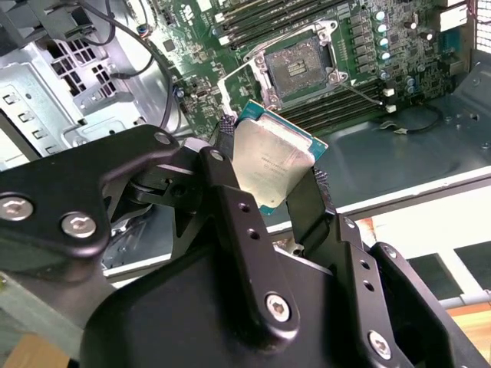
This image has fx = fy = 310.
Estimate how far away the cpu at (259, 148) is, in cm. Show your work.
Actual span ≈ 4.0 cm
Edge pixels: (234, 127), (298, 181)
Span in pixels = sqrt((298 - 234)^2 + (181 - 127)^2) = 84 px
Distance from the camera = focal length * actual span / span in pixels = 310 * 4.0 / 84 = 14.8 cm
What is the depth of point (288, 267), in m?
0.08
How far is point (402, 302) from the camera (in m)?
0.10
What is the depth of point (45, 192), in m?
0.07
